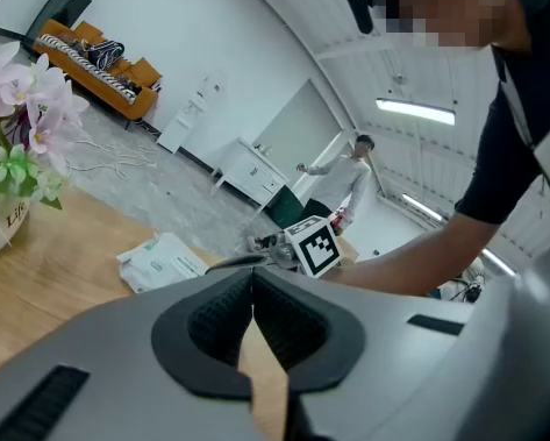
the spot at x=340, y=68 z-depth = 92.5 in
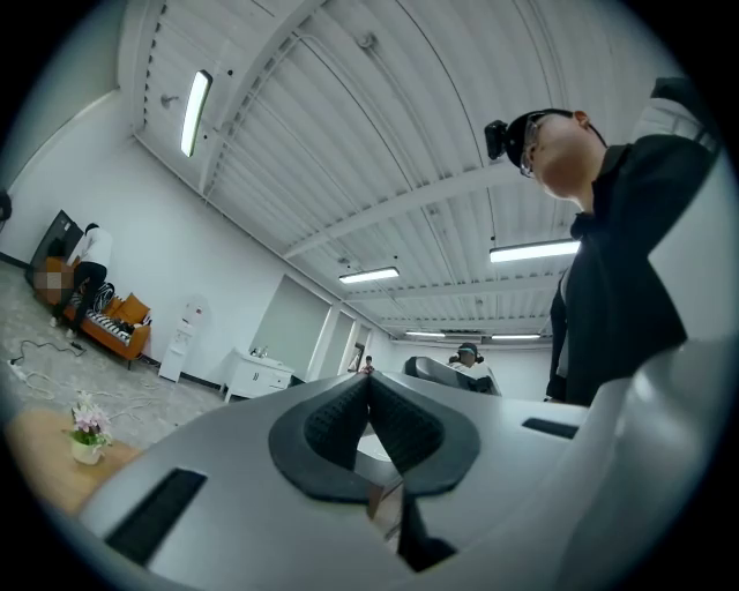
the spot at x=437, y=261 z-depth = 104.4 in
